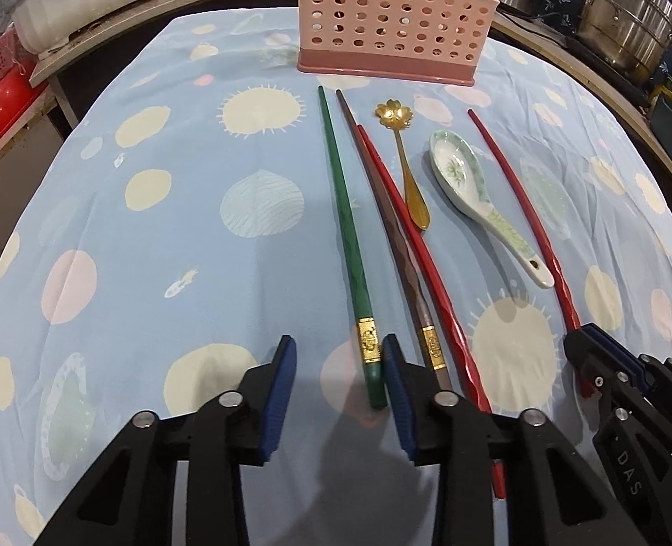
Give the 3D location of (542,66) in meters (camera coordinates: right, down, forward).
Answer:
(0.322, -0.317, 0.299)

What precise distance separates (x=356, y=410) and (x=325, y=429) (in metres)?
0.015

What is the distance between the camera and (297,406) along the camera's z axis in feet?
0.379

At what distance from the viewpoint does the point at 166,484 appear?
0.182 feet

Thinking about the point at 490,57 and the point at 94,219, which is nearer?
the point at 94,219

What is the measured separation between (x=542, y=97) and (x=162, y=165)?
41.0 cm

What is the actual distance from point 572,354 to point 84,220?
1.020 ft

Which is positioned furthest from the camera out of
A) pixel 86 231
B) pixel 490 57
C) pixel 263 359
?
pixel 490 57

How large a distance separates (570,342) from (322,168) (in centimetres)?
18.1

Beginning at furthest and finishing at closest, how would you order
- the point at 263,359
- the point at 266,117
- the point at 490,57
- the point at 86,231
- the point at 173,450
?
the point at 490,57, the point at 266,117, the point at 86,231, the point at 263,359, the point at 173,450

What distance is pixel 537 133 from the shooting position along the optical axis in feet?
0.715

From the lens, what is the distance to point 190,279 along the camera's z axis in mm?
139

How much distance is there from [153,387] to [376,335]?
10.6 centimetres

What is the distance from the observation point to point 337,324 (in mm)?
134

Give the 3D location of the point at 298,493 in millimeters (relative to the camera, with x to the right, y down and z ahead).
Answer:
(-15, 89, 97)

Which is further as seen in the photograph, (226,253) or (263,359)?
(226,253)

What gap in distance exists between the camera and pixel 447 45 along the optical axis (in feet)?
0.691

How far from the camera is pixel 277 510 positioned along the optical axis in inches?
3.64

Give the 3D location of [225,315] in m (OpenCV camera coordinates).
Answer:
(-0.051, 0.020, 0.131)

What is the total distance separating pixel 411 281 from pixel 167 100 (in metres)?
0.258

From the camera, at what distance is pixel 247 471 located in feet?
0.326

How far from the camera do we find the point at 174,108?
20.3cm

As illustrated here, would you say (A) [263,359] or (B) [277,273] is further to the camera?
(B) [277,273]
